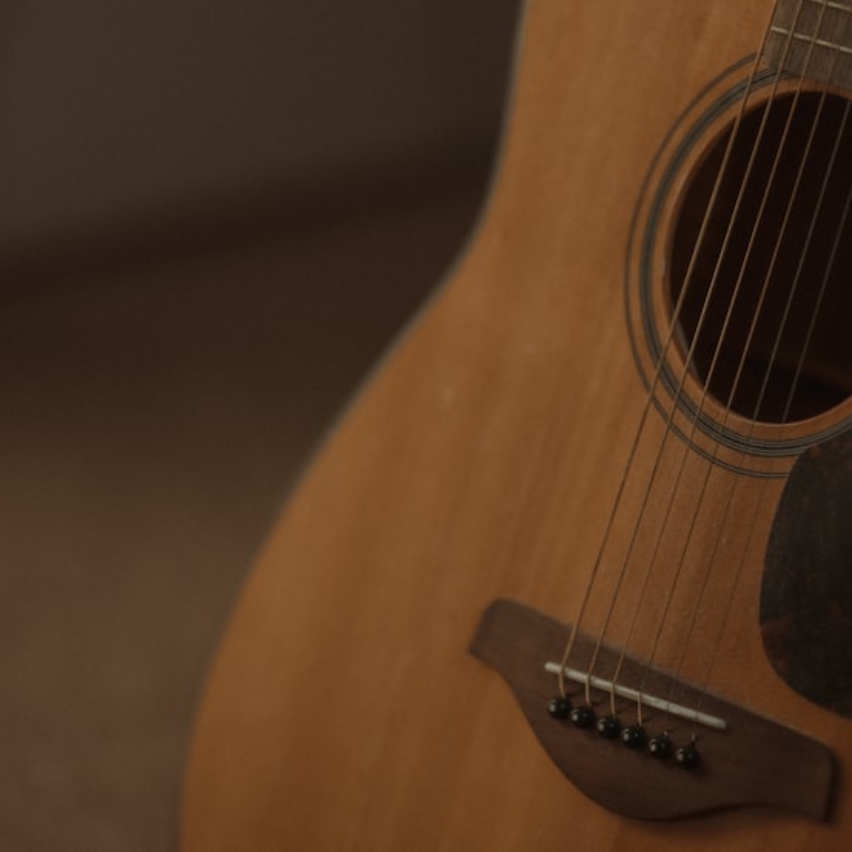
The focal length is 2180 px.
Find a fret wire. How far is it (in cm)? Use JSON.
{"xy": [835, 46], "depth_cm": 77.1}
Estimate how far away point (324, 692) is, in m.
0.88
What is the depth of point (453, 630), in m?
0.86
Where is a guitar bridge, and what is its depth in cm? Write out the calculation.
Position in the image: (654, 754)
Opposite edges: (472, 652), (826, 809)
Size in the image = √((826 − 472)² + (809 − 652)²) = 387 px
True size ≈ 14.2 cm
Distance = focal length × true size ÷ size in the image = 2180 × 14.2 ÷ 387 = 80.0 cm
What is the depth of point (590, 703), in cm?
81.4
